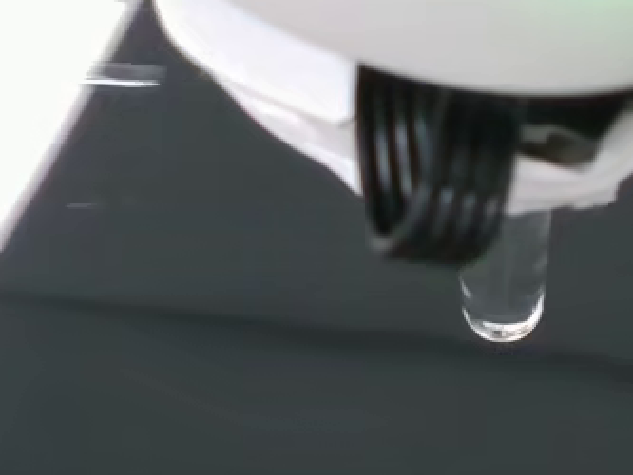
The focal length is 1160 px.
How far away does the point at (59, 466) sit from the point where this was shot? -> The point at (59, 466) sits about 551 mm away.
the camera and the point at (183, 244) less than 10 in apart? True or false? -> False
